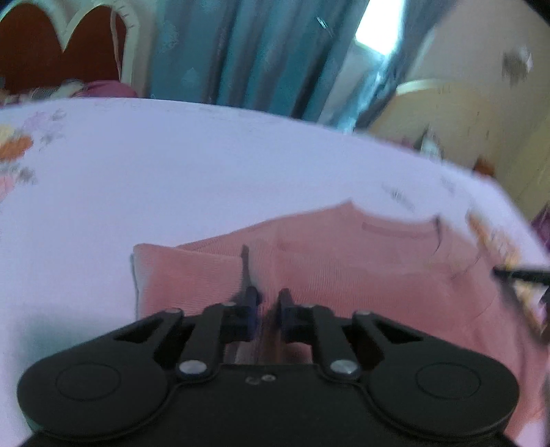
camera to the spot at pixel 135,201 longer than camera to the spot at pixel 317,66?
No
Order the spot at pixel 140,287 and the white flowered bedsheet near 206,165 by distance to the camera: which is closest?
That's the spot at pixel 140,287.
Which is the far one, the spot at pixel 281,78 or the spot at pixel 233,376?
It would be the spot at pixel 281,78.
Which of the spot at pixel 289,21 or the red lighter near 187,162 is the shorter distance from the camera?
I don't see any red lighter in this image.
